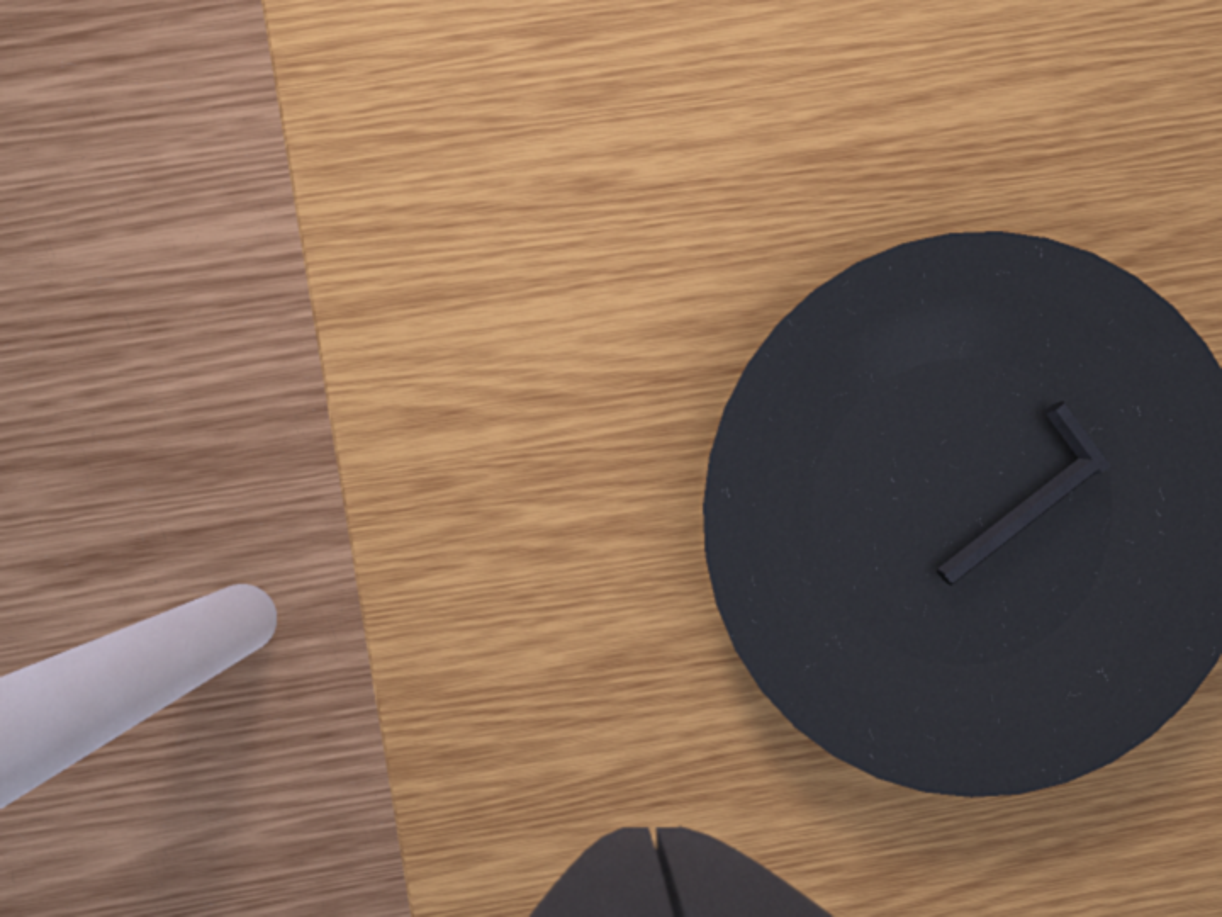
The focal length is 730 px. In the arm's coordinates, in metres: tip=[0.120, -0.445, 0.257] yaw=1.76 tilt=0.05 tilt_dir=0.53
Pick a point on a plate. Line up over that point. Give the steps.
Plate: pixel (927, 466)
Where the gripper would land: (616, 633)
Gap right in the picture: about 0.127 m
Gap up in the picture: about 0.068 m
Picture right, in the arm's axes = (cos(yaw), sin(yaw)) = (cos(1.76), sin(1.76)) = (-0.188, 0.982)
Picture up, in the arm's axes = (-sin(yaw), cos(yaw)) = (-0.982, -0.188)
Move = gap right * picture right + gap up * picture up = 0.127 * (-0.188, 0.982) + 0.068 * (-0.982, -0.188) = (-0.091, 0.112) m
Target = tip + move = (0.120, -0.445) + (-0.091, 0.112) = (0.029, -0.333) m
Distance to move = sqrt((-0.091)^2 + 0.112^2) = 0.144 m
Already lined up (within 0.02 m)? 0.144 >= 0.02, so no
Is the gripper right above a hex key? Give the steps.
Hex key: pixel (1037, 500)
Where the gripper would land: (616, 633)
Gap right in the picture: about 0.169 m
Gap up in the picture: about 0.055 m
Picture right, in the arm's axes = (cos(yaw), sin(yaw)) = (cos(1.76), sin(1.76)) = (-0.188, 0.982)
Picture up, in the arm's axes = (-sin(yaw), cos(yaw)) = (-0.982, -0.188)
Move = gap right * picture right + gap up * picture up = 0.169 * (-0.188, 0.982) + 0.055 * (-0.982, -0.188) = (-0.086, 0.156) m
Target = tip + move = (0.120, -0.445) + (-0.086, 0.156) = (0.034, -0.289) m
Distance to move = sqrt((-0.086)^2 + 0.156^2) = 0.178 m
Lined up (within 0.02 m)? 0.178 >= 0.02, so no
